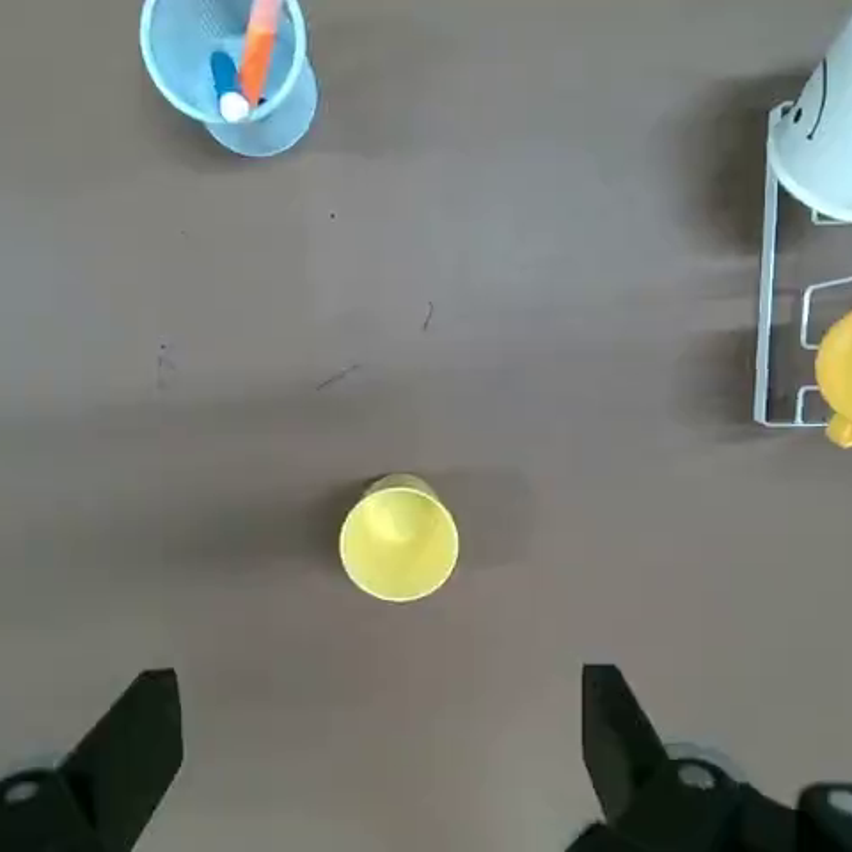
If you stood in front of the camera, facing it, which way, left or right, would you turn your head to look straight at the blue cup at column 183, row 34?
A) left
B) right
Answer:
B)
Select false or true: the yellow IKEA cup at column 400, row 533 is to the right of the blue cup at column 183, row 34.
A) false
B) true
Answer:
B)
